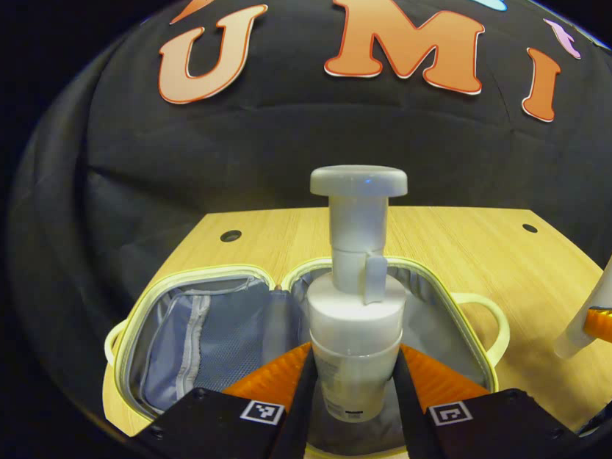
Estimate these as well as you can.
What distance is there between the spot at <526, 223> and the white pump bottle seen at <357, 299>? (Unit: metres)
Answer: roughly 0.350 m
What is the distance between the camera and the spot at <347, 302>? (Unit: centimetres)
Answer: roughly 8.0 cm
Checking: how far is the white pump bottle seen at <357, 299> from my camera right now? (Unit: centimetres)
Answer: roughly 8.1 cm
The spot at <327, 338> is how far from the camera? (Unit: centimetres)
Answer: roughly 8.2 cm
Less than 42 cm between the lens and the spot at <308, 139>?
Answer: yep
